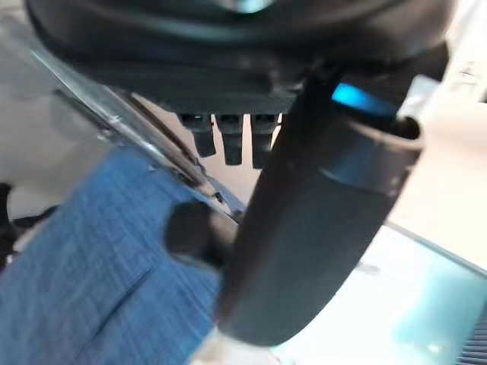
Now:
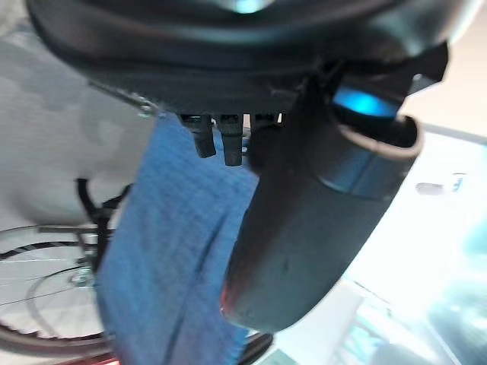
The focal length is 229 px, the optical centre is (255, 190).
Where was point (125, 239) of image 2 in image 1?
[24, 270]
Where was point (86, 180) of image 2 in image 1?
[10, 187]
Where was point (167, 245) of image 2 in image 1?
[70, 290]
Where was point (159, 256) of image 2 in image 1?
[55, 302]
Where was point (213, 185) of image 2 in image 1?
[148, 232]
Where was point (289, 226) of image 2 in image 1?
on the gripper
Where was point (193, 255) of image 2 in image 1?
[97, 311]
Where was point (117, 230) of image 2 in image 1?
[18, 256]
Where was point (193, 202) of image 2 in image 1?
[119, 246]
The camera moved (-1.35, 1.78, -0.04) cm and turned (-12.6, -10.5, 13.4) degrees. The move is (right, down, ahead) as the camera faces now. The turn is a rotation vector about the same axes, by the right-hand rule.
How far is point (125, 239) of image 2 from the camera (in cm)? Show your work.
Same point in image 1: (24, 270)
Lens distortion: small
With the camera's turn undone = (24, 270) rotated by (12.6, 10.5, -13.4) degrees = (121, 247)
Shift in y = 247 - 239 = 8 px, too small to triangulate
Depth ≈ 43.5 cm
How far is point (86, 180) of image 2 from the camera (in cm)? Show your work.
Same point in image 1: (10, 187)
Lens distortion: small
With the camera's turn undone = (10, 187) rotated by (12.6, 10.5, -13.4) degrees = (85, 185)
Shift in y = 185 - 180 = 5 px, too small to triangulate
Depth ≈ 74.2 cm
